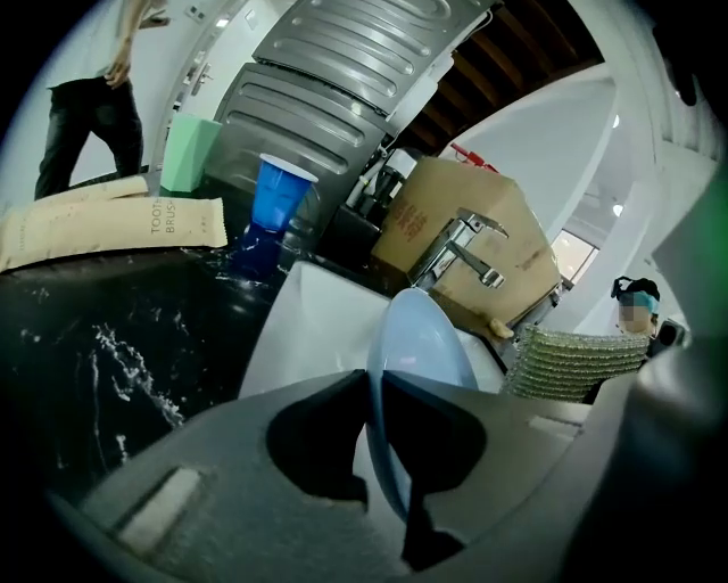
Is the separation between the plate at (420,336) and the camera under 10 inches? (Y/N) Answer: Y
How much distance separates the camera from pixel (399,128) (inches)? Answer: 17.3 inches from the camera.
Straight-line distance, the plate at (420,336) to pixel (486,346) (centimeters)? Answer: I get 30.9 centimeters.
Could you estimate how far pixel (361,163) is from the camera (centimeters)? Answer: About 43.2 centimeters.
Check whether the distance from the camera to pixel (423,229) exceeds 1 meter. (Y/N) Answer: N
